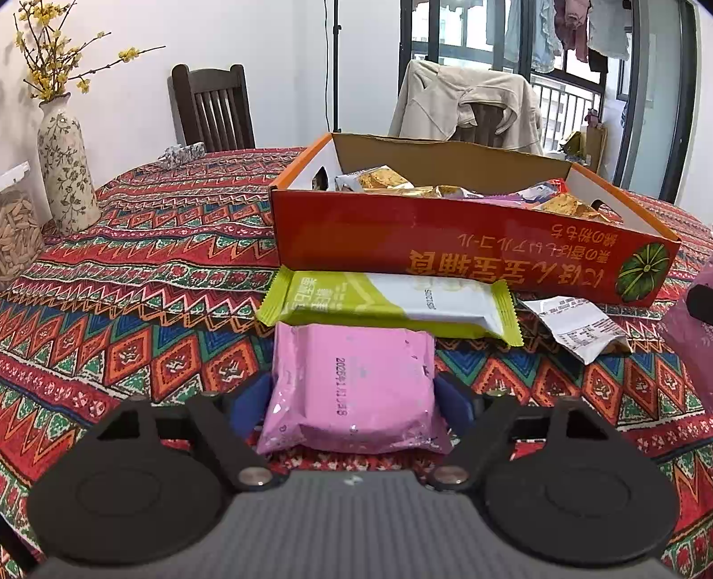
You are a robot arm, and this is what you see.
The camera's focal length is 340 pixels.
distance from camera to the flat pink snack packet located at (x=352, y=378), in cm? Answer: Roughly 13.5 centimeters
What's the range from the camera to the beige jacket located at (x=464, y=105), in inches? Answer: Roughly 38.9 inches
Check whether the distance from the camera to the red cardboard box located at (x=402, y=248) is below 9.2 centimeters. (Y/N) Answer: N
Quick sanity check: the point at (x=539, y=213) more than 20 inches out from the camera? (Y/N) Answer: N
